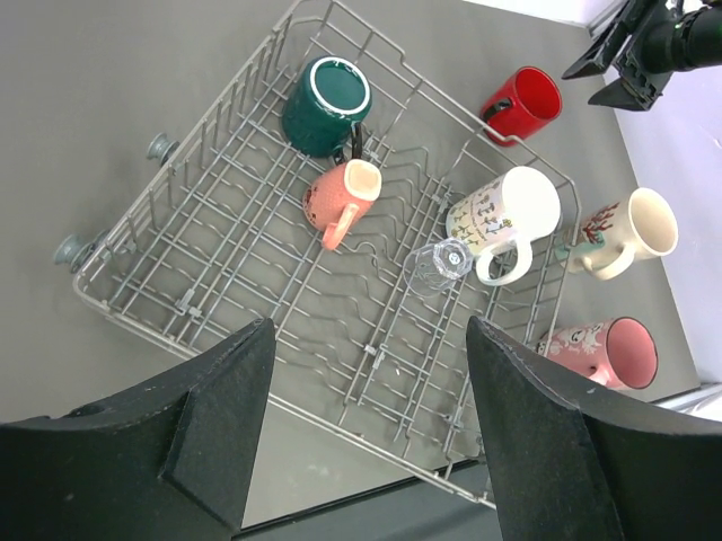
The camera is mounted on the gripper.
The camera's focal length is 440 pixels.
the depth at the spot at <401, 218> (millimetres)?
The spot at <401, 218> sits about 580 mm away.

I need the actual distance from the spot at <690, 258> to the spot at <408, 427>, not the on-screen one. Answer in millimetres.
Straight line: 624 mm.

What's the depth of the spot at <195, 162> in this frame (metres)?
I'd estimate 0.491 m.

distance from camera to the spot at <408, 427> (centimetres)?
I'd say 50.6 cm.

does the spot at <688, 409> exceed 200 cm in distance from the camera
no

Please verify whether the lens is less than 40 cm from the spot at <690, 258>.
no

